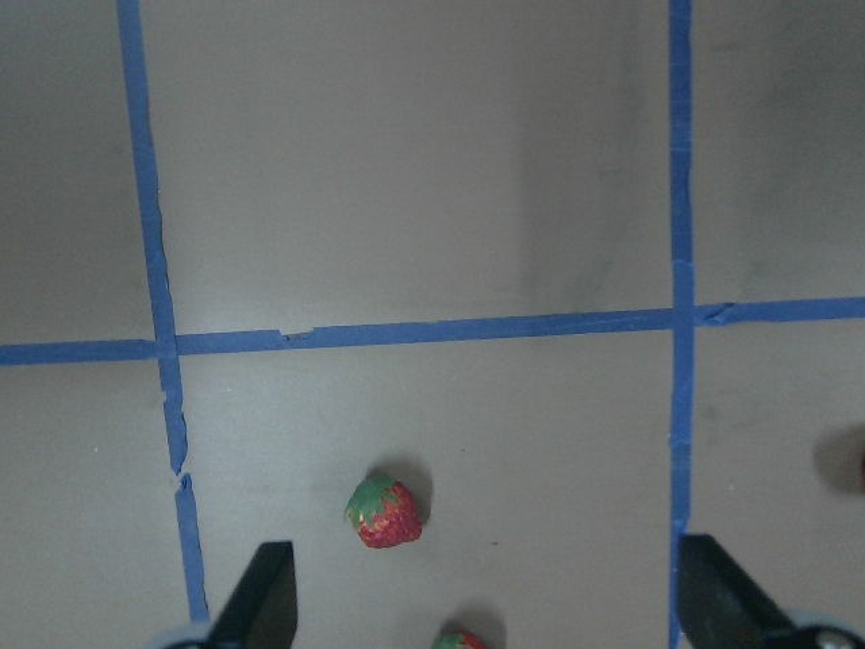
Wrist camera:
> Left of the end effector or right of it, where's the strawberry at x=383, y=513?
left
> Quick one: depth of the strawberry at x=383, y=513? Round it.
0.28 m
